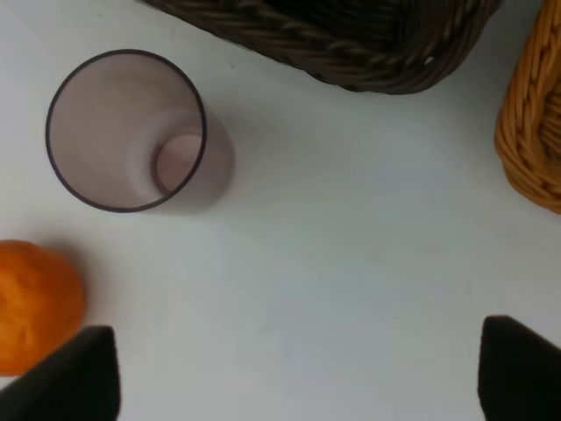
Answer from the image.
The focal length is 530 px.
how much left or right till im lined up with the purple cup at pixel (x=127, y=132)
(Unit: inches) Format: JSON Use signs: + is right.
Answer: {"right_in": -3.3}
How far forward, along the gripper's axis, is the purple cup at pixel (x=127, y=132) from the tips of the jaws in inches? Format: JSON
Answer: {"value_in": 6.9}
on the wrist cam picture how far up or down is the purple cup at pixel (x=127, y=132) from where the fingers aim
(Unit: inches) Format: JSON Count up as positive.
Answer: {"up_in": 0.3}
